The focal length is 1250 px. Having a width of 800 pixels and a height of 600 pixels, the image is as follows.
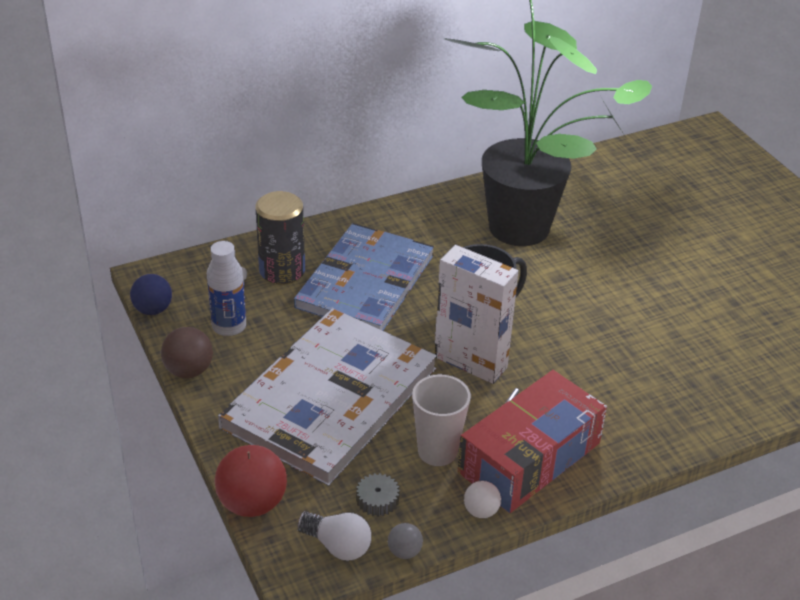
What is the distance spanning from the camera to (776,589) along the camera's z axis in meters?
1.216

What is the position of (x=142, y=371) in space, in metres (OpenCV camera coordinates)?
(-0.433, 0.120, 2.103)

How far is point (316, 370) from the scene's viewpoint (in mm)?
1617

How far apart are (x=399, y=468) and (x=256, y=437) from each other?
0.590ft

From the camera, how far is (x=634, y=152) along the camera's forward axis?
206.2 cm

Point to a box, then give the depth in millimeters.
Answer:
[532, 439], 1476 millimeters

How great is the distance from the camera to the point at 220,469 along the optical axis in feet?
4.704

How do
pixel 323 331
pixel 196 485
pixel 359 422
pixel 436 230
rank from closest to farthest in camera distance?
pixel 359 422 → pixel 323 331 → pixel 436 230 → pixel 196 485

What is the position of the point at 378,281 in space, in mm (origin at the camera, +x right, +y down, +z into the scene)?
(-30, -26, 1767)

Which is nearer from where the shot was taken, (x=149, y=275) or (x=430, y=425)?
(x=430, y=425)

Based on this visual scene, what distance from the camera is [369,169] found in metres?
2.050

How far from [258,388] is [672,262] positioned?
2.157 feet

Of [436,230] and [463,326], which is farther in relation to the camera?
[436,230]

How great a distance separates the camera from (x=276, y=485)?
1429 mm

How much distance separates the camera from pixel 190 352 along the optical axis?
1591mm

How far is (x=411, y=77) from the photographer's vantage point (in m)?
1.972

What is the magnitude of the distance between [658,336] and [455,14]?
60.1 cm

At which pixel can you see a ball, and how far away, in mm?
(482, 499), 1443 mm
